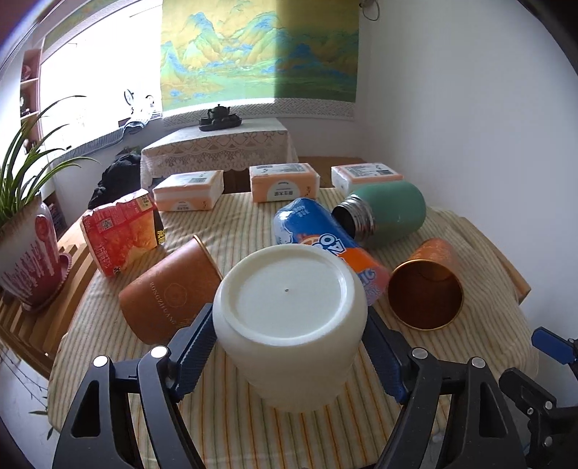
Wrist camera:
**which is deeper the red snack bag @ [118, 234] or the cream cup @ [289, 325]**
red snack bag

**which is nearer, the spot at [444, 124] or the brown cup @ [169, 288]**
brown cup @ [169, 288]

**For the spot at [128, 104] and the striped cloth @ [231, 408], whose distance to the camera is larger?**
spot at [128, 104]

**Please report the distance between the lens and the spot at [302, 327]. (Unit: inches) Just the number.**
3.1

